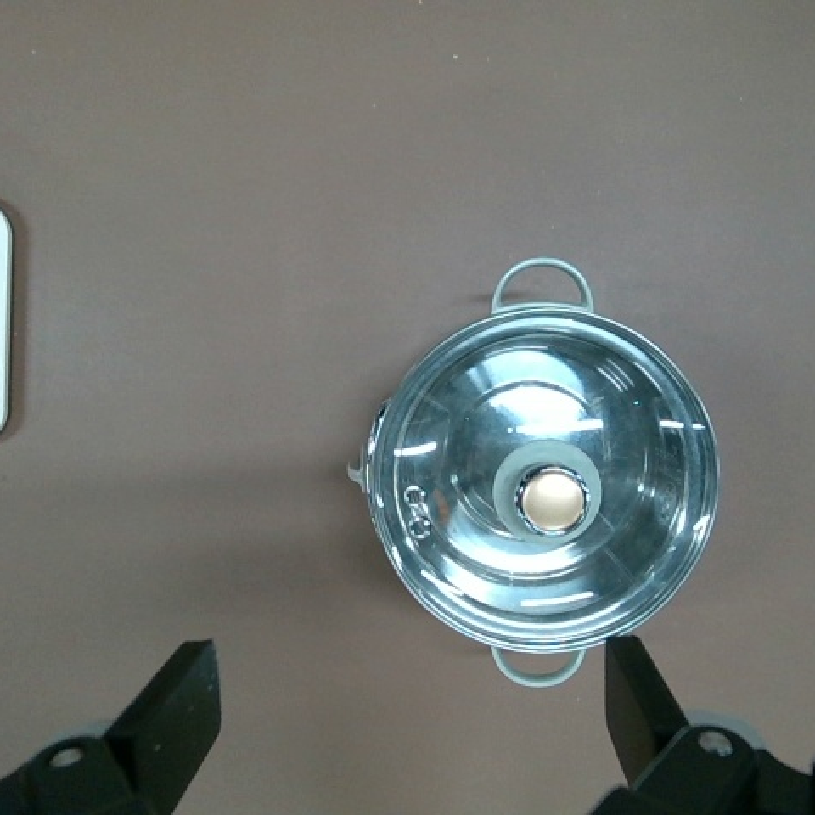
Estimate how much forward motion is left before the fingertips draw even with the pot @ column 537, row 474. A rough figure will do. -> about 25 centimetres
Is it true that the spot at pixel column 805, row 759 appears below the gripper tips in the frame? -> yes
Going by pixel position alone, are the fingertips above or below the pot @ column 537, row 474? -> below
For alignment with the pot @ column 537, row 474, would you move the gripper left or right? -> right
